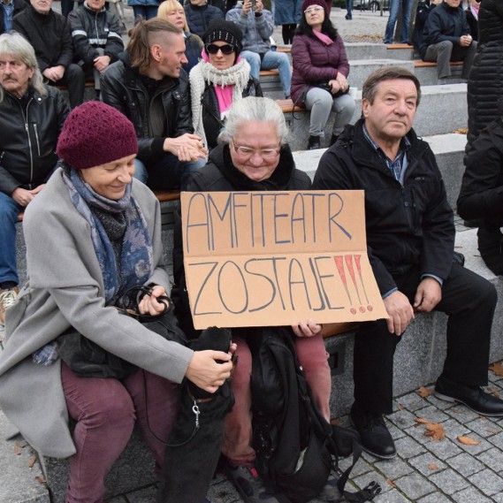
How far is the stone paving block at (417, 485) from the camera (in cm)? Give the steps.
Edge pixels: (401, 492), (426, 479)
True span ~ 13.4 cm
Apparent span = sqrt((426 - 401)**2 + (492 - 479)**2) = 28 px
Focal length ~ 640 px
Depth = focal length * true span / apparent span = 640 * 13.4 / 28 = 306.3 cm
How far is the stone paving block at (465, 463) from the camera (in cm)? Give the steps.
Edge pixels: (447, 460), (484, 468)
True span ~ 18.4 cm
Apparent span = sqrt((484 - 447)**2 + (468 - 460)**2) = 38 px
Depth = focal length * true span / apparent span = 640 * 18.4 / 38 = 309.9 cm
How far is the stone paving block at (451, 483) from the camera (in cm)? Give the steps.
Edge pixels: (428, 477), (468, 484)
True span ~ 19.2 cm
Apparent span = sqrt((468 - 428)**2 + (484 - 477)**2) = 41 px
Depth = focal length * true span / apparent span = 640 * 19.2 / 41 = 299.7 cm
